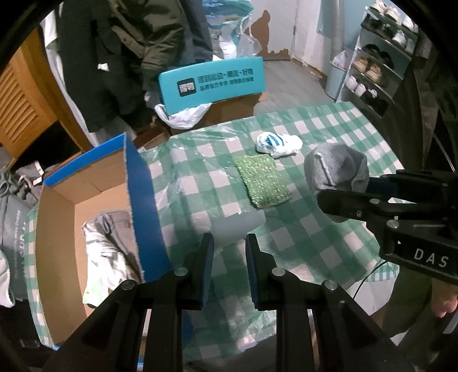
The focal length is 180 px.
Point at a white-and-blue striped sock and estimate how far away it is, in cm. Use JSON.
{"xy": [278, 144], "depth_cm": 30.2}
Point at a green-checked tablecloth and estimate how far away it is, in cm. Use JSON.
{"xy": [300, 229], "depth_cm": 27.5}
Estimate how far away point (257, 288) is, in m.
0.072
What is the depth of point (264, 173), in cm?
31.1
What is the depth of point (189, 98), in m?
0.464
